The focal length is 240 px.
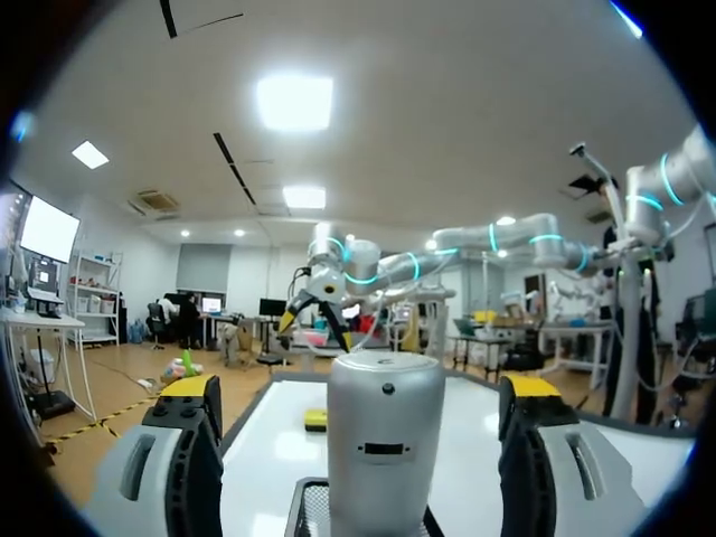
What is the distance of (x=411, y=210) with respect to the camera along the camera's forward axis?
146.94 inches

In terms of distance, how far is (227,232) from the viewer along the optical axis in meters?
4.130

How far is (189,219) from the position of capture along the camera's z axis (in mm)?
3529

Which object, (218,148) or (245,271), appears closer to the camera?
(218,148)

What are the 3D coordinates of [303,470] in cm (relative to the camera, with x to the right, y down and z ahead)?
(-7.8, 25.3, 22.5)

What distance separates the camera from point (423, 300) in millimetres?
2159

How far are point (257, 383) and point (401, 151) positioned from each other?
126.78 inches

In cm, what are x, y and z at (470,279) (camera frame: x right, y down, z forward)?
(254.4, 5.8, 525.3)

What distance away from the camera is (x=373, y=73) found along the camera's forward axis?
1293 millimetres

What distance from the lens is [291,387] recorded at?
58.0cm

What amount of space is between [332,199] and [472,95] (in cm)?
246.7

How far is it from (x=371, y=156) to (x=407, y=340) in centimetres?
340.9

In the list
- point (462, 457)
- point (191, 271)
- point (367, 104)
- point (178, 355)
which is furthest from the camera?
point (191, 271)

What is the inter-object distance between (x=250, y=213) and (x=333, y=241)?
3.704 meters

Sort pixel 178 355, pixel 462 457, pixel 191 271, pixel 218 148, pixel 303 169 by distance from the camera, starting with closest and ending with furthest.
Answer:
pixel 462 457, pixel 218 148, pixel 303 169, pixel 178 355, pixel 191 271

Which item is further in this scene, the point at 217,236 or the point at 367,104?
the point at 217,236

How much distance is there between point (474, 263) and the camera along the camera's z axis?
5.293 m

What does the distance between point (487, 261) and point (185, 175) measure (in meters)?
5.904

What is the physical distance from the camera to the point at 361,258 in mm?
679

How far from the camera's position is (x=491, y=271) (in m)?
5.019

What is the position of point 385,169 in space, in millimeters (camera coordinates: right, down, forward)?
(263, -1290, 2642)

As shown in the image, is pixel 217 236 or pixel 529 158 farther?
pixel 217 236

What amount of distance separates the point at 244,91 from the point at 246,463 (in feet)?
7.340
